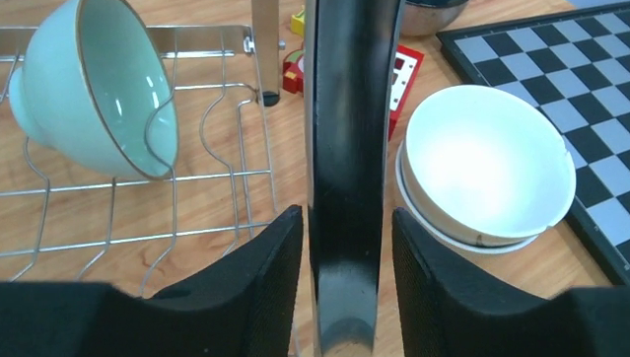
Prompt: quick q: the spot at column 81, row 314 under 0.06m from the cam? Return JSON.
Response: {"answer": true}

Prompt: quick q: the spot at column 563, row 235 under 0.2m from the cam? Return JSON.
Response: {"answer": false}

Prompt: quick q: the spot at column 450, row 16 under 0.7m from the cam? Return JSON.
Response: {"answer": true}

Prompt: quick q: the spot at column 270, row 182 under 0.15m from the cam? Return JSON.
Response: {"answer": false}

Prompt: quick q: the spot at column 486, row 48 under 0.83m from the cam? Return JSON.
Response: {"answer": true}

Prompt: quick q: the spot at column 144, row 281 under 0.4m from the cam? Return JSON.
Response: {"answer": true}

